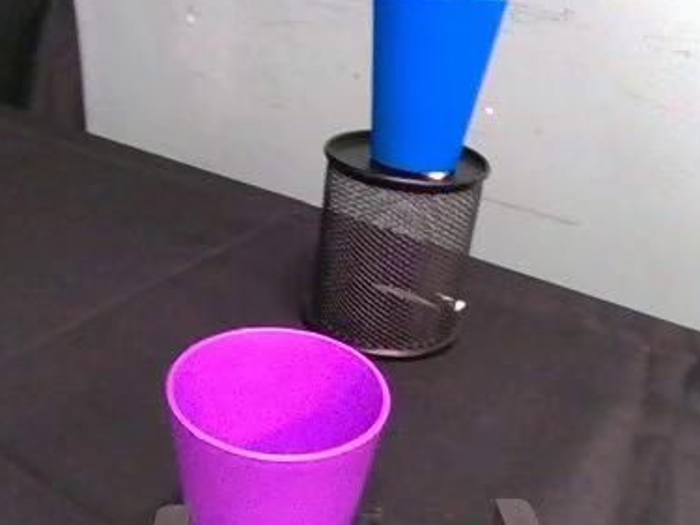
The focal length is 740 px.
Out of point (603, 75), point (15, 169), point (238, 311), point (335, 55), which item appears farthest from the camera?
point (335, 55)

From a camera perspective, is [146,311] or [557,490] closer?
[557,490]

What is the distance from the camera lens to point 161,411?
31.8cm

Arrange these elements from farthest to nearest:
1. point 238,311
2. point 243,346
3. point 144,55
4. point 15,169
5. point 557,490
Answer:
point 144,55, point 15,169, point 238,311, point 557,490, point 243,346

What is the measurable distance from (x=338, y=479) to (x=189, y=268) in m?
0.283

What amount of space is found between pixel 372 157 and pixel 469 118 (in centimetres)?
5.1

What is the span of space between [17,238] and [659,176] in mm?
557

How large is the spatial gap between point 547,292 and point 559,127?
29.8 cm

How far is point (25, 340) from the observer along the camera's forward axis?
35.1 centimetres

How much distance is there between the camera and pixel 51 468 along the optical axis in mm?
276

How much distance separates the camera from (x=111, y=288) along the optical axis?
41.3 cm

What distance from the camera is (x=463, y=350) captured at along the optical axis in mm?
405

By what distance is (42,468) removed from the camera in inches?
10.83

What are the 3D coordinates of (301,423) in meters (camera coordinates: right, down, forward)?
(-0.016, 0.054, 0.245)

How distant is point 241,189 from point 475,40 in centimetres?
29.4

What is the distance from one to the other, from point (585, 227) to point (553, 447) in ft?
1.492

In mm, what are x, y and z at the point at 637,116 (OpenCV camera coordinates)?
(260, -132, 694)

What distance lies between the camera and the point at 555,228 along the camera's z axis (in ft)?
2.524

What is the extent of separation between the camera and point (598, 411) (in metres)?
0.367

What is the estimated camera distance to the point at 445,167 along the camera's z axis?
36.5 cm

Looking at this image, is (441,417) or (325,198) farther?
(325,198)

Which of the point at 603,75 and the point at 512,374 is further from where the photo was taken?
the point at 603,75

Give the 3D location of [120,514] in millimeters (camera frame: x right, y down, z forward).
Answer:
(-84, 92, 260)
